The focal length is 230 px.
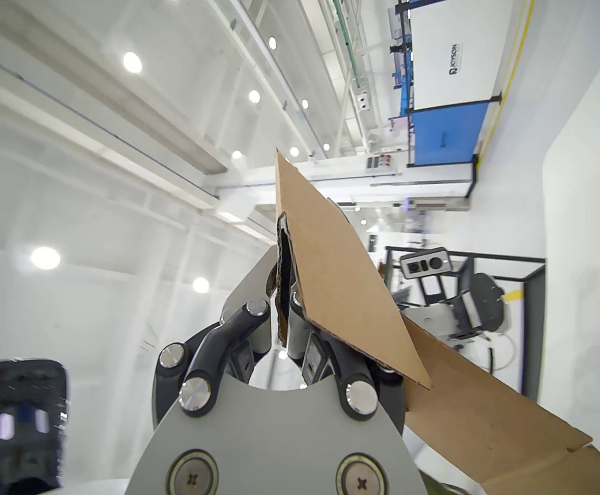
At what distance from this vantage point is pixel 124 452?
279.9 cm

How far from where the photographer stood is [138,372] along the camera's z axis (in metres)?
3.045

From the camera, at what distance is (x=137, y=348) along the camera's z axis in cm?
305.7

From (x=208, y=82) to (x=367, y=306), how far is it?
473.3 centimetres

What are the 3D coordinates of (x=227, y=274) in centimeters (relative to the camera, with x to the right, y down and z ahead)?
(-119.1, 62.2, 433.1)

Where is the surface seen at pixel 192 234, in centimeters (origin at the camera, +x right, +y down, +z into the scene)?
(-162.5, -13.2, 378.8)

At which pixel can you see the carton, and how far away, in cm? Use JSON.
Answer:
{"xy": [336, 286], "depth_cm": 8.2}

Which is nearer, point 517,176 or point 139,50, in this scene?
point 517,176

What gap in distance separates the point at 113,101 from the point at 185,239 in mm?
2067

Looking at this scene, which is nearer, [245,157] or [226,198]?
[226,198]

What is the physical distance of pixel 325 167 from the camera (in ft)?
12.672

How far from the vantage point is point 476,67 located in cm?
232.6

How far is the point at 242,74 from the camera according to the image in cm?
401.0

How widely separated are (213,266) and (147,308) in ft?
4.027

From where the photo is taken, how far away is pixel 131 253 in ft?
10.139

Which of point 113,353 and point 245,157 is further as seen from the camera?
point 245,157

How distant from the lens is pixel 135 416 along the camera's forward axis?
2966mm

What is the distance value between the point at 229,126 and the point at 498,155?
4053 millimetres
